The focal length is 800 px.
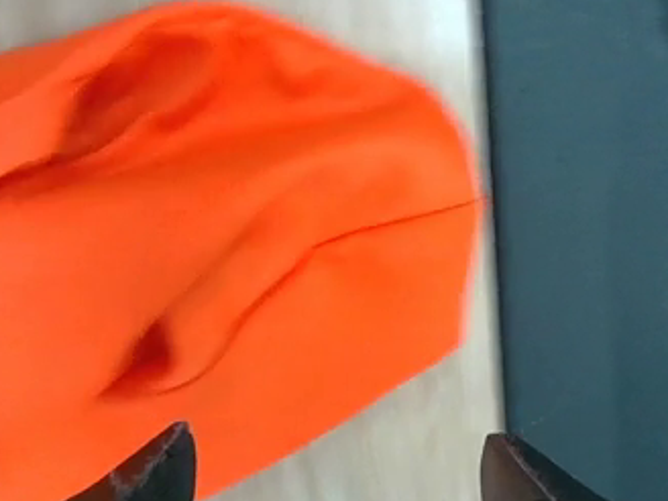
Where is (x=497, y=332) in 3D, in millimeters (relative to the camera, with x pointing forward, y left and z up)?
(242, -50, -25)

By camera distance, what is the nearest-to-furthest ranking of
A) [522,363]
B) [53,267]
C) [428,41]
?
[53,267]
[428,41]
[522,363]

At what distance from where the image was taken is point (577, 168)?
22.3cm

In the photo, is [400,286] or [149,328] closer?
[149,328]

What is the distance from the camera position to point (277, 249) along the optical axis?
20.8 cm

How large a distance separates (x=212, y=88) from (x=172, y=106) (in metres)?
0.01

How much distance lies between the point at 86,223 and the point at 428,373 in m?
0.11

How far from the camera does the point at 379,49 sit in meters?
0.22

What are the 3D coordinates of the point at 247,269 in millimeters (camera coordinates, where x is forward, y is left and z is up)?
(207, 22, -5)

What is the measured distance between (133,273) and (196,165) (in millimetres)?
31

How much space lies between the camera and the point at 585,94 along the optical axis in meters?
0.22

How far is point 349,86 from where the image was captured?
0.21m

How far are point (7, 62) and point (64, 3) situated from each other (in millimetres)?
21

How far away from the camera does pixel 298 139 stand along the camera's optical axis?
8.06 inches

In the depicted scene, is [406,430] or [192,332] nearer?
[192,332]

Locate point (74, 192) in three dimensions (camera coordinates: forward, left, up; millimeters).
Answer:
(199, 63, 14)

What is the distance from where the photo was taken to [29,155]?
7.71 inches

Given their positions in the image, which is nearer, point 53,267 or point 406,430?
point 53,267

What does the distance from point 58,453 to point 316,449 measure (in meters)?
0.08

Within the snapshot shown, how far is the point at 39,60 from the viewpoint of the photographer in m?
0.21

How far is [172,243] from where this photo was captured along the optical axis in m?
0.20

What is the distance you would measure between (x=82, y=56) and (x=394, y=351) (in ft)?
0.37

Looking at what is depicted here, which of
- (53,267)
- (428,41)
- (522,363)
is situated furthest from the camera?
(522,363)
